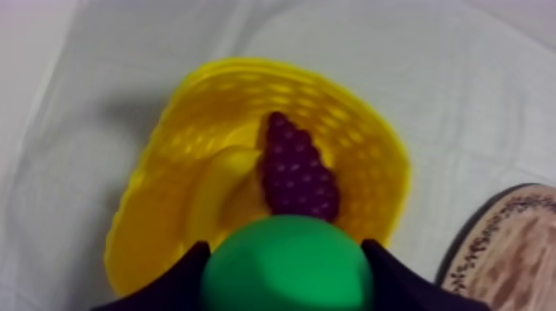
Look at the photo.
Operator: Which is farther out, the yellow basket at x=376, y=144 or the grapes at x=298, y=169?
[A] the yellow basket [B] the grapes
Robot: [B]
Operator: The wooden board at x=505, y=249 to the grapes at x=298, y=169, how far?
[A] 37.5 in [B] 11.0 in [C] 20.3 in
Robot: [B]
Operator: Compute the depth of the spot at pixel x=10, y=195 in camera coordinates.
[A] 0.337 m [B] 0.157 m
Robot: [A]
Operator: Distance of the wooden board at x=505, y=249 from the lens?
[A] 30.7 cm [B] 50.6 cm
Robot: [A]
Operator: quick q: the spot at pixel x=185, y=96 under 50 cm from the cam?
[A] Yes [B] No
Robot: [A]
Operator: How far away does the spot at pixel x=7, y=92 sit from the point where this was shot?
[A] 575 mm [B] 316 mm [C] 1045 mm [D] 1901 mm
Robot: [B]
